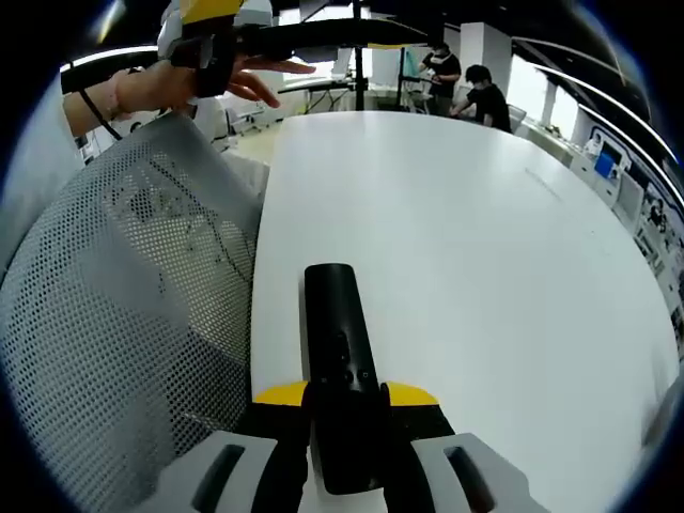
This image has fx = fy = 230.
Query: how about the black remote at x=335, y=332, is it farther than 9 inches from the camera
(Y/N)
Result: N
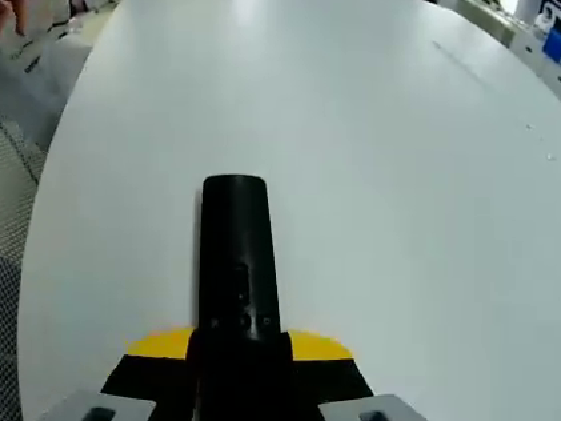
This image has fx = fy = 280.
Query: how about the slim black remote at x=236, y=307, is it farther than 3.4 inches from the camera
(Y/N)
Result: Y
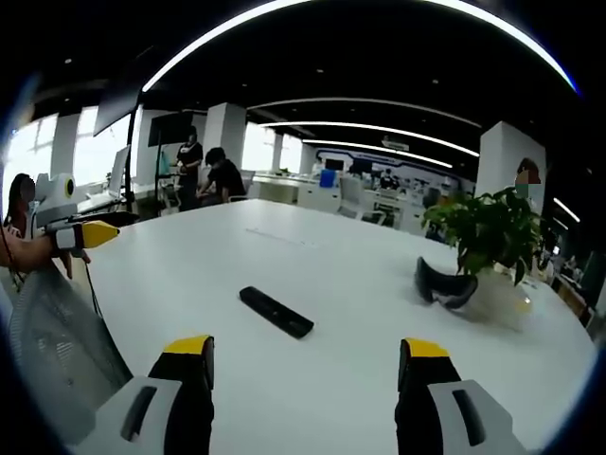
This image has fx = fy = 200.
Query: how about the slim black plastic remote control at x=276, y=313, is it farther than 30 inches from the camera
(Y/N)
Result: N
